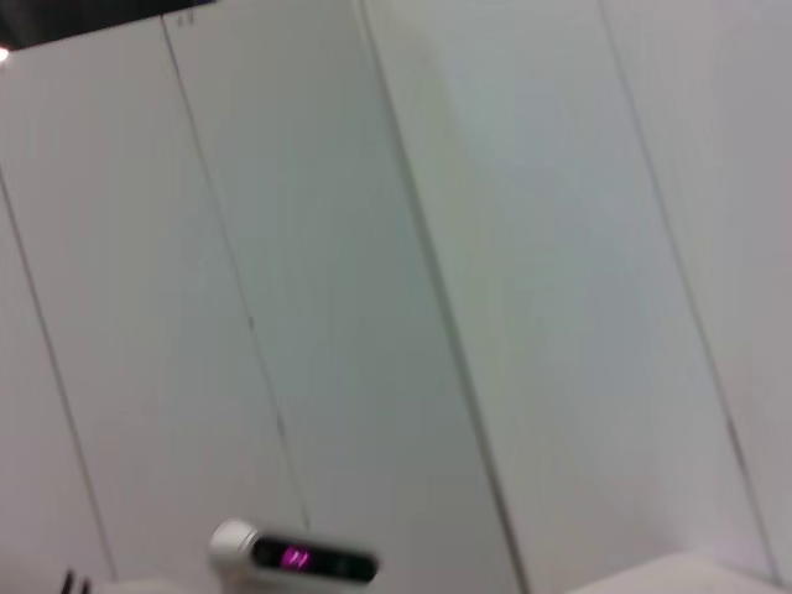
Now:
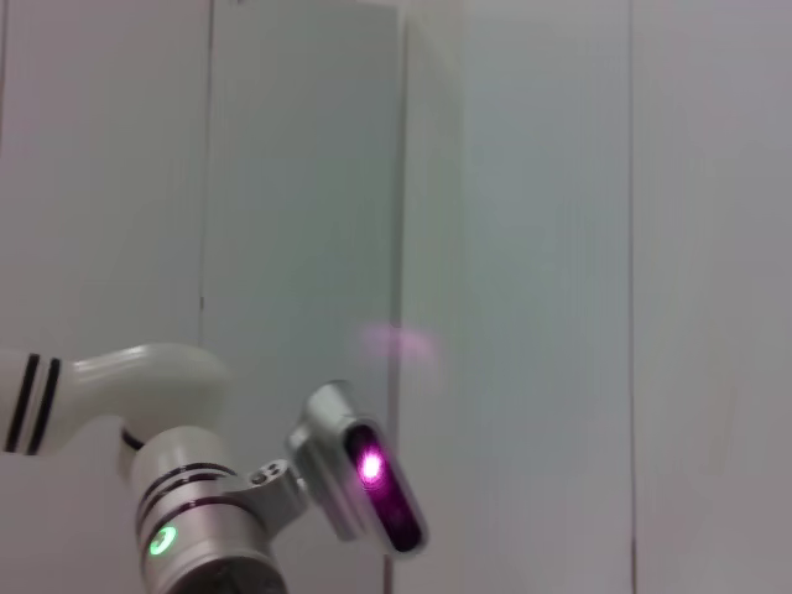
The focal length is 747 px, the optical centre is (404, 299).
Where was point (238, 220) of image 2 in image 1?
[262, 230]
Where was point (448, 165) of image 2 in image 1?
[442, 110]
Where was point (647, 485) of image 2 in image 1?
[728, 359]
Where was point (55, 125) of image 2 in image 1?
[66, 196]
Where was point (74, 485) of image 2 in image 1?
[196, 520]
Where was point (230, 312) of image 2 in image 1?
[284, 318]
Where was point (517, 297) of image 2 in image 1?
[548, 217]
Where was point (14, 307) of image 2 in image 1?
[87, 375]
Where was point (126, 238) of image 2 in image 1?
[166, 279]
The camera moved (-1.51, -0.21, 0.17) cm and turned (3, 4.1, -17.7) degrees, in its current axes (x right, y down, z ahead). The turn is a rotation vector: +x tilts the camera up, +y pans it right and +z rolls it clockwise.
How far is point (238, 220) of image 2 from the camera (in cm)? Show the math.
In image 1: (262, 230)
Lens distortion: small
Without the rotation = (262, 230) rotated by (-3, -4.1, 17.7) degrees = (230, 219)
Parallax in x = 230 - 238 = -8 px, too small to triangulate
Depth by eye ~ 128.0 cm
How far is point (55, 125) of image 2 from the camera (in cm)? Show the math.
In image 1: (66, 196)
Lens distortion: small
Without the rotation = (66, 196) rotated by (-3, -4.1, 17.7) degrees = (47, 124)
Parallax in x = 47 - 55 = -8 px, too small to triangulate
Depth by eye ~ 123.2 cm
